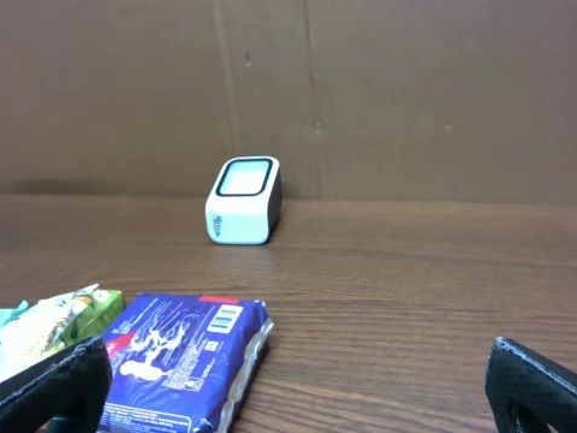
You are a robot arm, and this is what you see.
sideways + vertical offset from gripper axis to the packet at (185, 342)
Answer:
Left by 84 mm; down by 138 mm.
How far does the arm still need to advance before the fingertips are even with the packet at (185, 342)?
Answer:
154 mm.
